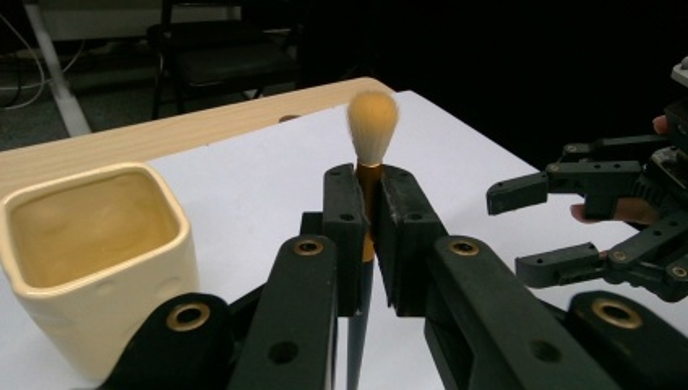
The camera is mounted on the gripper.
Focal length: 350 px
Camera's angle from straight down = 47 deg
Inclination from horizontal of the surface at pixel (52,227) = 87 deg
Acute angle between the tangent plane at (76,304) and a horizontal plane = 87 deg
